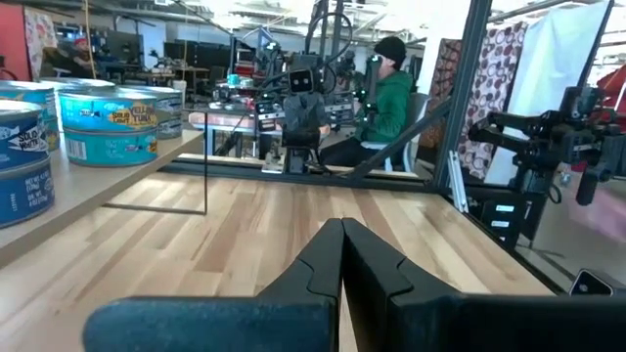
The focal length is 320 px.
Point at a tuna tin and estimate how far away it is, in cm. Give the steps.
Pixel: (113, 111)
Endpoints: (107, 93), (107, 131)
Span in the image = 131 - 93 = 38 px
Real span: about 3.6 cm
Distance = focal length * real span / span in the image = 320 * 3.6 / 38 = 30.3 cm
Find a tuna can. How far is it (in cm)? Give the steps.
Pixel: (26, 185)
Endpoints: (17, 168), (32, 216)
Span in the image = sqrt((32 - 17)^2 + (216 - 168)^2) = 50 px
Real span: about 3.2 cm
Distance = focal length * real span / span in the image = 320 * 3.2 / 50 = 20.5 cm
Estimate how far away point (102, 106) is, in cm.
29.4
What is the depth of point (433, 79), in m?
3.721
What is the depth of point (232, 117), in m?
1.852
